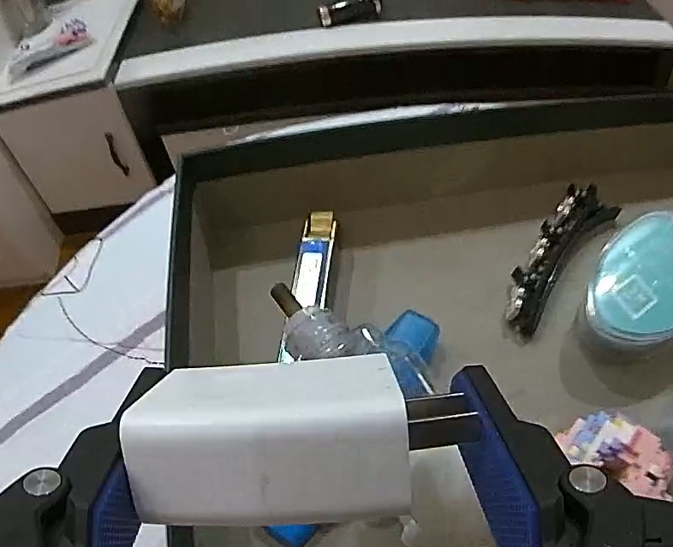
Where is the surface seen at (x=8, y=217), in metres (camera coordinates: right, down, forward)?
(-0.696, -0.110, 0.966)

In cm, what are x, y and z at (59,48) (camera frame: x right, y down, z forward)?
(-54.1, -43.7, 86.4)

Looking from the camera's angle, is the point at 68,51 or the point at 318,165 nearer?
the point at 318,165

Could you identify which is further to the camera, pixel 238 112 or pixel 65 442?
pixel 238 112

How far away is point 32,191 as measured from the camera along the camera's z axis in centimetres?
105.6

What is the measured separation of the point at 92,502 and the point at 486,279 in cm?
20.1

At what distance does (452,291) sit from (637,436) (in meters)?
0.105

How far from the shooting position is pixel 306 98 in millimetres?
955

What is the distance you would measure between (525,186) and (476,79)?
787mm

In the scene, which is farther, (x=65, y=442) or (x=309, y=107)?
(x=309, y=107)

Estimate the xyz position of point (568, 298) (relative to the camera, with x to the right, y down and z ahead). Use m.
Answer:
(0.107, 0.013, 0.228)

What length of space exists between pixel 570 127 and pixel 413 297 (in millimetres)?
114

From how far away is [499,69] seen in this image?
3.066 ft

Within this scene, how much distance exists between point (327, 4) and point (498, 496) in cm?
96.7

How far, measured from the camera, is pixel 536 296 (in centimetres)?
21.9

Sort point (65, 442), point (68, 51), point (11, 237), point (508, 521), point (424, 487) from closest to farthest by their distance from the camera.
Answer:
point (508, 521)
point (424, 487)
point (65, 442)
point (68, 51)
point (11, 237)

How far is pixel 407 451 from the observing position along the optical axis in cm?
8.5

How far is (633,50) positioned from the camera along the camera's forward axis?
0.891 meters

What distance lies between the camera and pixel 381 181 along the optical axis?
242 millimetres

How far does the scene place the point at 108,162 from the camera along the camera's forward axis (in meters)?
1.024

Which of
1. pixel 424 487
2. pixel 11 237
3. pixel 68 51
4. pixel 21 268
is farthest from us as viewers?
pixel 21 268

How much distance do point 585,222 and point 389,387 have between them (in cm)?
18.8

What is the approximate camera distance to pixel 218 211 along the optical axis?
23.9 centimetres
